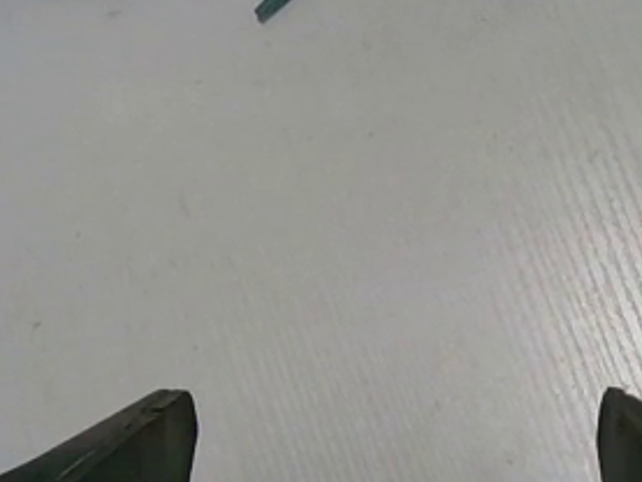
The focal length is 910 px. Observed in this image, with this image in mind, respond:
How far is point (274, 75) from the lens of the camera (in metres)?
0.400

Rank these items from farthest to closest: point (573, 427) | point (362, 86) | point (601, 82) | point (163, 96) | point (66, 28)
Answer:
point (66, 28)
point (163, 96)
point (362, 86)
point (601, 82)
point (573, 427)

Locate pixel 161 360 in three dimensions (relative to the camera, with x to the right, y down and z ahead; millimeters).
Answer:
(-63, 49, 373)

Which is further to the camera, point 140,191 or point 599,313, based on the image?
point 140,191

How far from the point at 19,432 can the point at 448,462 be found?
0.581ft

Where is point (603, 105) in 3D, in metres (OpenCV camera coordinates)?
(0.112, -0.054, 0.353)

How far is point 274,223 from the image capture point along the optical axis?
1.239 feet

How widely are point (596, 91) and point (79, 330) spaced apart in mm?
232

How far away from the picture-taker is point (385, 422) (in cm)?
33.8

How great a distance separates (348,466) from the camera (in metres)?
0.337

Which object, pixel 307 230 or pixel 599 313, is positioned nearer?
pixel 599 313

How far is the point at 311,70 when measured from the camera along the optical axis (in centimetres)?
39.5

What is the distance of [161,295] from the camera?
38.2 cm

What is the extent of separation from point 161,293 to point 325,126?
0.317ft

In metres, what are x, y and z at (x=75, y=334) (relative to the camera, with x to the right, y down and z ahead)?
(-0.100, 0.039, 0.387)

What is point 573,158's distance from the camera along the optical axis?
1.149 feet

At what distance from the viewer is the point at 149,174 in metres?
0.402

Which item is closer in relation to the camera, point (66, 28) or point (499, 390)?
point (499, 390)

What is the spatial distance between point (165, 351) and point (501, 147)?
158 mm

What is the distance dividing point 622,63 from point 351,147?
0.114m

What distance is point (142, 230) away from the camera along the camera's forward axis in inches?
15.52

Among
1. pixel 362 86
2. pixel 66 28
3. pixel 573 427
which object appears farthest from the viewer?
pixel 66 28

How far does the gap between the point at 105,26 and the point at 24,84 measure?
0.148 feet
